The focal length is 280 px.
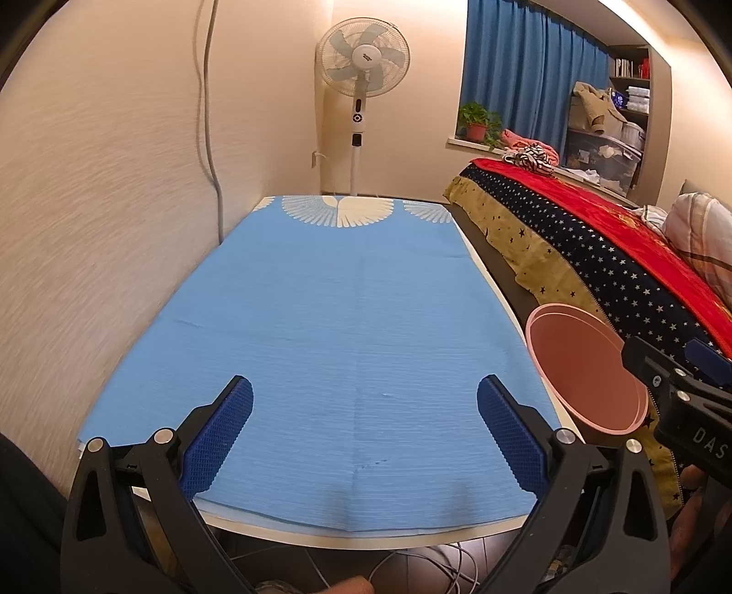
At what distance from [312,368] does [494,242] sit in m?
0.779

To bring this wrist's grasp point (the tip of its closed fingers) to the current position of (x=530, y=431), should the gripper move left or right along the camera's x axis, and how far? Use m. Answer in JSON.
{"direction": "right", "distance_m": 0.050}

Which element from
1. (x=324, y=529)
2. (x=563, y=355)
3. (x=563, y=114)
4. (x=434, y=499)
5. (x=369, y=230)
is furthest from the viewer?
(x=563, y=114)

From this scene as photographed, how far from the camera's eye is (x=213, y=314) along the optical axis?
1.001ft

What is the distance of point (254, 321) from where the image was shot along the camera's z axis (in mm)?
304

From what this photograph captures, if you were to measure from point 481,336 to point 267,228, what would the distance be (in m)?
0.426

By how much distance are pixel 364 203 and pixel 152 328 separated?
1.731 feet

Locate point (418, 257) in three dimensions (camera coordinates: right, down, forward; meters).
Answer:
(0.087, -0.070, 0.462)

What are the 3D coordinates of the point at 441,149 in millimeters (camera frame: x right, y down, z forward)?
(450, -895, 1477)

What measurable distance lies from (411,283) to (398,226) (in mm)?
209

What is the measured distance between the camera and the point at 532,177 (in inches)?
29.85

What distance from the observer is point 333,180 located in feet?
5.181

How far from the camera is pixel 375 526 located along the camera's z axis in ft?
0.474

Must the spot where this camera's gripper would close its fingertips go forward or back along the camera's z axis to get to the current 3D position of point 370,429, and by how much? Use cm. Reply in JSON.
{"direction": "forward", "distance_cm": 8.1}

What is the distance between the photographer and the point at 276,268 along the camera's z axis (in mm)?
402

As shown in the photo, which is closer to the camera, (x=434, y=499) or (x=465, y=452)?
(x=434, y=499)

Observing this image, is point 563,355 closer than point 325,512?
No

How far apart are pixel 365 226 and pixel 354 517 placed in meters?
0.505

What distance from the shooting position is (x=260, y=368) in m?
0.252

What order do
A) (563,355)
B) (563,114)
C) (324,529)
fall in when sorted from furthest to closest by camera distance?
(563,114) → (563,355) → (324,529)

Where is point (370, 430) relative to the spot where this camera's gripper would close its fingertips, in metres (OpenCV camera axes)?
(0.004, 0.072, 0.080)

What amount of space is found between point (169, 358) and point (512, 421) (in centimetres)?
30.3

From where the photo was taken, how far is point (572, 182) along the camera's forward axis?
1.512 metres

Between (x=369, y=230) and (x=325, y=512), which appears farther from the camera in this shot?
(x=369, y=230)

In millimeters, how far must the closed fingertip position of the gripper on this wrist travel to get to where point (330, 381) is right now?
130

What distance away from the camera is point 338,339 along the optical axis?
0.295 meters

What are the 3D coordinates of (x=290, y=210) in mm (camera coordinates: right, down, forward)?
(-173, -201, 604)
